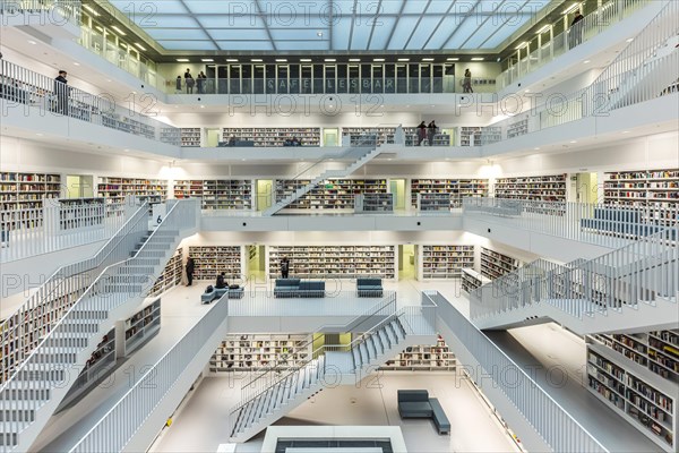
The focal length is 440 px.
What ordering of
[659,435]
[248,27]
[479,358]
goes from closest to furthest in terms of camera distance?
[659,435], [479,358], [248,27]

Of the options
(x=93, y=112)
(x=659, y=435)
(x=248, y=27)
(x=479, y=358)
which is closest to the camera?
(x=659, y=435)

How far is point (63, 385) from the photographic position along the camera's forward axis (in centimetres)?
650

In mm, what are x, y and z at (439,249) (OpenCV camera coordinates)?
(4092, 948, 17781)

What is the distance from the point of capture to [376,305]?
1335 centimetres

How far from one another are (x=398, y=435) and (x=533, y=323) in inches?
170

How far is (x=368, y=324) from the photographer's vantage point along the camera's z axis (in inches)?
502

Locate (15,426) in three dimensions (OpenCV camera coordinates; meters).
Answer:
(-4.25, 2.62, 5.70)

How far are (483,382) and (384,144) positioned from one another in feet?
32.0

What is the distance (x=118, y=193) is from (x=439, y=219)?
36.6ft

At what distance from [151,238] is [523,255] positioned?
1117cm

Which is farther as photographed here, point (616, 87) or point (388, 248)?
point (388, 248)

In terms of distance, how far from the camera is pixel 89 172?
13.0 meters

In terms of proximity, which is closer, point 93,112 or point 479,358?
point 479,358

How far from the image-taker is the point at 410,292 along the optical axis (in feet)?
51.8

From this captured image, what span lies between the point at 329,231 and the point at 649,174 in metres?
10.2

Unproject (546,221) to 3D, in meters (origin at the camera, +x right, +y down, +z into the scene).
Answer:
(4.89, -0.12, 10.30)

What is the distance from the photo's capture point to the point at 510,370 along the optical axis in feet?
25.6

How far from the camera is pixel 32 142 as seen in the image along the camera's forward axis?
1054cm

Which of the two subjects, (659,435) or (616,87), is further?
(616,87)

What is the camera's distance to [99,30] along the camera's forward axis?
50.1ft

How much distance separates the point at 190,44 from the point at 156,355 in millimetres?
12633

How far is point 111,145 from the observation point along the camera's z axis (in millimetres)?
11641
